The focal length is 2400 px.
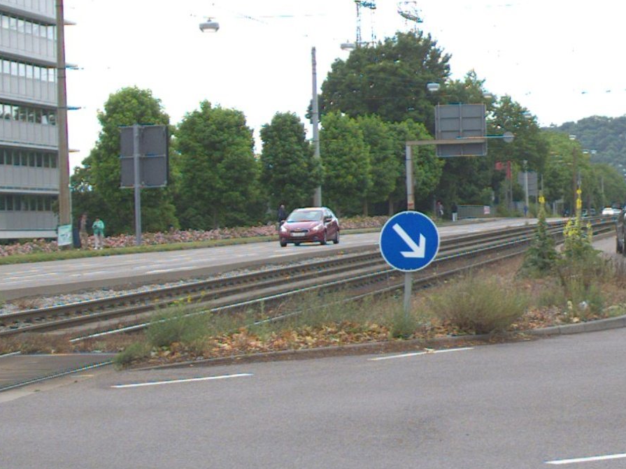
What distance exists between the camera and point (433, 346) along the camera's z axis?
22475 mm

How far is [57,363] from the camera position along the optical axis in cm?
2199

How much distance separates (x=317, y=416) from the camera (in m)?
16.3

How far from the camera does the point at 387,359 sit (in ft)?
68.9

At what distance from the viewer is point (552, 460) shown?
13.3 metres

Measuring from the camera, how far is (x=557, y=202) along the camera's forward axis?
4174 centimetres

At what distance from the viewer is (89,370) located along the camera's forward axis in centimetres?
2089

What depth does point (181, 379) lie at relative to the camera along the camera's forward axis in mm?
19666

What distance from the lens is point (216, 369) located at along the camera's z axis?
20.5 metres
